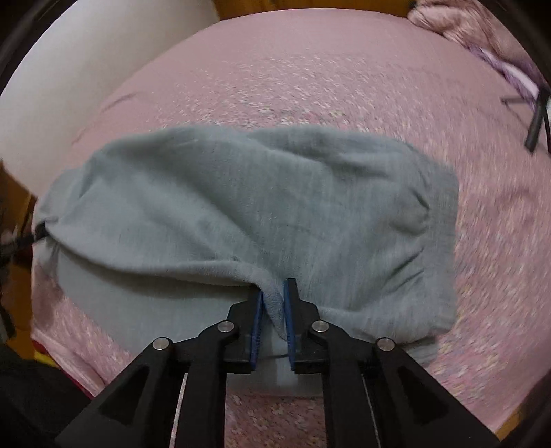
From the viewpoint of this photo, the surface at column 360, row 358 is six centimetres away.
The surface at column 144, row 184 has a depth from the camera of seventeen centimetres.
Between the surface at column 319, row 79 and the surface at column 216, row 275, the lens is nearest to the surface at column 216, row 275.
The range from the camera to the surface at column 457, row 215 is thirteen centimetres.
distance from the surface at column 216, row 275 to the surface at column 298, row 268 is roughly five centimetres
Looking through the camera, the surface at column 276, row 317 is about eleven centimetres away.
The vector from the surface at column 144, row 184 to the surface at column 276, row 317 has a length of seventeen centimetres.
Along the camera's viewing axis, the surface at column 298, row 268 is thirteen centimetres out.
